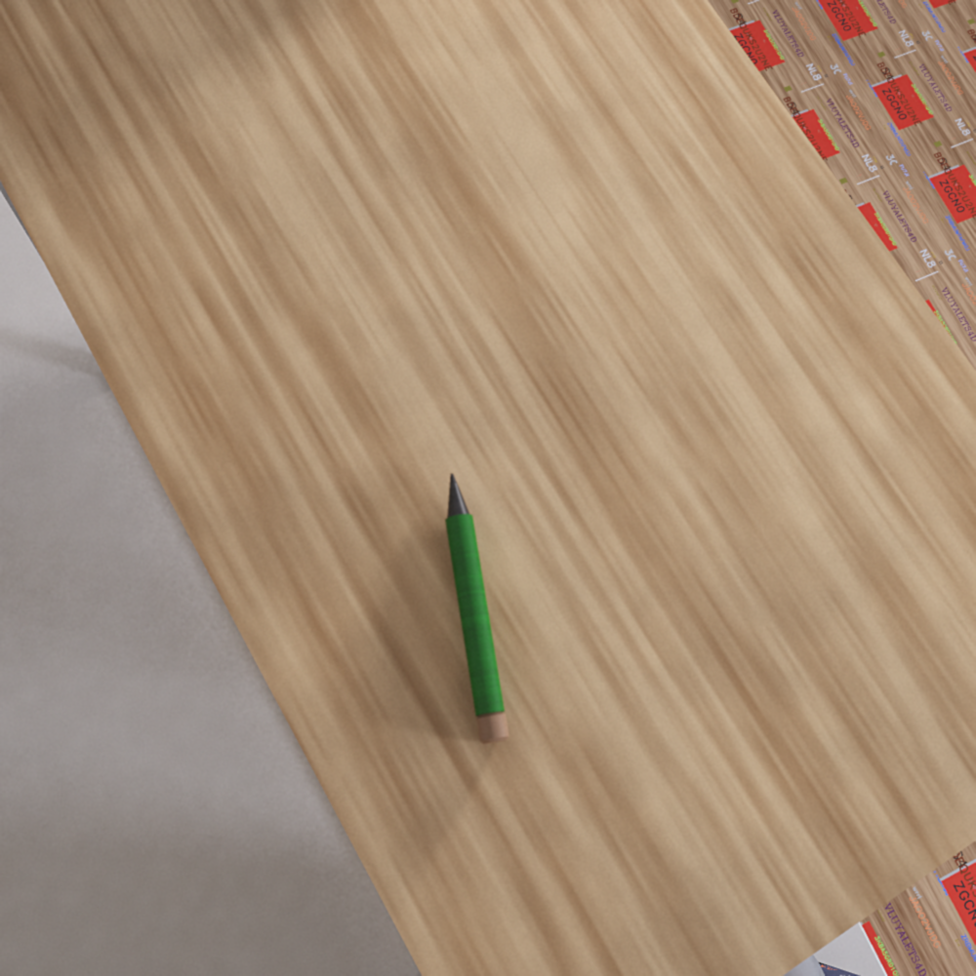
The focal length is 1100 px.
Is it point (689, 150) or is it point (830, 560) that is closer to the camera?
point (830, 560)

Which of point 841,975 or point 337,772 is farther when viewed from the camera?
point 841,975

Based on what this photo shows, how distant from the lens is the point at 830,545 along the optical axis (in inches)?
14.56

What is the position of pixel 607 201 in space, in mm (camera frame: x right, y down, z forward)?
(43, -104, 399)

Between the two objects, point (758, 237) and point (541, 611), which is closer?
point (541, 611)

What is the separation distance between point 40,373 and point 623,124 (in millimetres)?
572

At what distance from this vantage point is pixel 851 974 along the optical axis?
677 millimetres

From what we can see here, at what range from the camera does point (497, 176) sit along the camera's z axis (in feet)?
1.306

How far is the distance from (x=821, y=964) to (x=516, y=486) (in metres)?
0.515

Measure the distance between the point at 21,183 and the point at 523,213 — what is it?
0.174 meters

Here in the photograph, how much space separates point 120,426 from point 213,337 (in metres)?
0.488

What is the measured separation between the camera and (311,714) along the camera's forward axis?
338mm

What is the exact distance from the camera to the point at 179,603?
790 mm

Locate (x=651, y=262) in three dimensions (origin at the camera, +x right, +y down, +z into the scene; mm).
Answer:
(58, -81, 394)

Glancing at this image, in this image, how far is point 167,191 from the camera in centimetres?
38.4

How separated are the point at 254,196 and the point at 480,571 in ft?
0.511

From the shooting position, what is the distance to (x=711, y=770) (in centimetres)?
34.5

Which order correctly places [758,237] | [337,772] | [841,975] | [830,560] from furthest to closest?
[841,975] > [758,237] > [830,560] > [337,772]

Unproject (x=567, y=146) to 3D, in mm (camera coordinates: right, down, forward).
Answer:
(29, -125, 404)

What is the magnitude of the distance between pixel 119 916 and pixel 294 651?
19.09 inches

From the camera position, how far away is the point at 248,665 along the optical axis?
78.2cm

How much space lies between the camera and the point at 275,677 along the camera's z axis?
0.341m

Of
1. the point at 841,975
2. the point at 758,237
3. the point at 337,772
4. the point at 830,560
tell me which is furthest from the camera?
the point at 841,975
